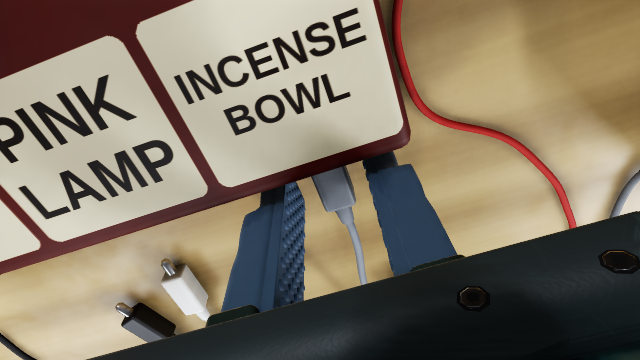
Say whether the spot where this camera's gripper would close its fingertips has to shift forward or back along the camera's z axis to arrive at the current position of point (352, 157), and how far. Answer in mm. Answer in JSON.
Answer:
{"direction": "back", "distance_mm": 44}

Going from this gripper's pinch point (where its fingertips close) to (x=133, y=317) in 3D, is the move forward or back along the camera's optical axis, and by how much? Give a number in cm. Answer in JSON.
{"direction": "forward", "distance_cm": 7.1}

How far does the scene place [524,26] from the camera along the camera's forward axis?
0.158 m

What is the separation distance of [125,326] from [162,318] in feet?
0.069

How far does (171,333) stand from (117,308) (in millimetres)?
36

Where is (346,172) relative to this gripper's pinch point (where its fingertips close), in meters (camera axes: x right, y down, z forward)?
(0.006, 0.001, -0.012)

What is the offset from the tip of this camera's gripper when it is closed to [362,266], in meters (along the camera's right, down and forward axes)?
(0.016, 0.044, 0.024)

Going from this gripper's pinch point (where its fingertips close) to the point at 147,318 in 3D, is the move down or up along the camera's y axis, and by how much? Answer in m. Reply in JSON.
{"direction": "down", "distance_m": 0.088}

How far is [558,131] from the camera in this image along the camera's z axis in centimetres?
18.2

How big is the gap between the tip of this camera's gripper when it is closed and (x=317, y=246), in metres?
0.075

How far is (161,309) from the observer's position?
238 millimetres

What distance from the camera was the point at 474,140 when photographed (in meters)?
0.184

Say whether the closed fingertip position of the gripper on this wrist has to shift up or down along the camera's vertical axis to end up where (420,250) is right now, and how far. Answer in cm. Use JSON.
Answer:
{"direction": "down", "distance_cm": 2.0}

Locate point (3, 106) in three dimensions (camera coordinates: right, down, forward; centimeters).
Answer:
(-8.3, -1.9, 9.8)

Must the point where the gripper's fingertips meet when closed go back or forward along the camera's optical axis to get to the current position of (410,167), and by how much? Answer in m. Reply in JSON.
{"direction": "back", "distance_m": 0.037}

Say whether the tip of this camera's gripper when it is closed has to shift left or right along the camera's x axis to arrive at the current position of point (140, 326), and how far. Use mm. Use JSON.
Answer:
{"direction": "left", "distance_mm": 112}

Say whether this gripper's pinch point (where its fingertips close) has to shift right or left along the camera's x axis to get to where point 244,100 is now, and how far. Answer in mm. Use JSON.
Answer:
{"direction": "left", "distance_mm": 24}

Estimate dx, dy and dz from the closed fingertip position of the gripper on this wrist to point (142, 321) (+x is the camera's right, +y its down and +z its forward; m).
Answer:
(-0.111, 0.089, 0.073)

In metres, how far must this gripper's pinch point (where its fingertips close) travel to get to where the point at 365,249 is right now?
0.081

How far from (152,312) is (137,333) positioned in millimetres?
14
